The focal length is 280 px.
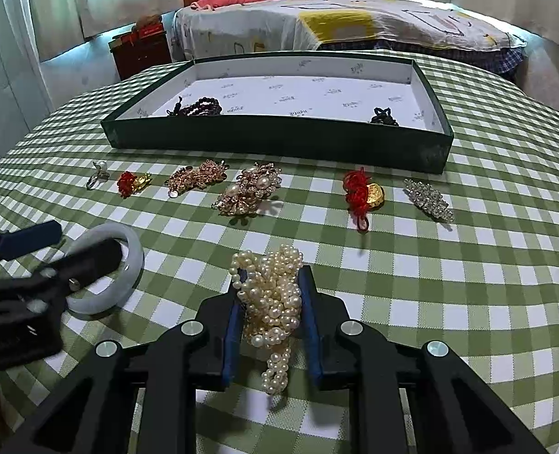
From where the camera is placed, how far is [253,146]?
219 millimetres

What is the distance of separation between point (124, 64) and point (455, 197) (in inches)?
91.80

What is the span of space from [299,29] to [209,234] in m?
0.582

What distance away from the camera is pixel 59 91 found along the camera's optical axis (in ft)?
5.750

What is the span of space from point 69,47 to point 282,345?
8.752 feet

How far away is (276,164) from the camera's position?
21.3 centimetres

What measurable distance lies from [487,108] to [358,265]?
1.022ft

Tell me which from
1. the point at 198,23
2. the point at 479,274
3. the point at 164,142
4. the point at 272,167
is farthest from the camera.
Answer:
the point at 198,23

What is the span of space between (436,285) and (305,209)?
92mm

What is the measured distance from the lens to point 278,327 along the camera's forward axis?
10.7cm

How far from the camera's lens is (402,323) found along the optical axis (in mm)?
121

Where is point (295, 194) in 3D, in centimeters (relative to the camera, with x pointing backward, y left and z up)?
(-18.8, -1.0, 2.2)

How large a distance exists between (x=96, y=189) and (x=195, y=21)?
1.601 metres

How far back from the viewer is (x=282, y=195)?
18.9 cm

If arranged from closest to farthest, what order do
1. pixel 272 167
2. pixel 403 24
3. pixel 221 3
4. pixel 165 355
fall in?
pixel 165 355 < pixel 272 167 < pixel 403 24 < pixel 221 3

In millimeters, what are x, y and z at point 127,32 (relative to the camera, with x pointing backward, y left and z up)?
(-1707, 1287, 1622)

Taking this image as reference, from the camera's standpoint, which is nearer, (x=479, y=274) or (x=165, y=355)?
(x=165, y=355)

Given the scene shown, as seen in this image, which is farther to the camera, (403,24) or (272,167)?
(403,24)

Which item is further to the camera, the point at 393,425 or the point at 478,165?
the point at 478,165

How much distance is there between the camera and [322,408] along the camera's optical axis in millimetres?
98

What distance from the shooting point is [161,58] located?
1.774m

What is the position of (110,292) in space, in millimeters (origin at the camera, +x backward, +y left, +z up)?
(-135, 94, -39)

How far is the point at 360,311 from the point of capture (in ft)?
0.421
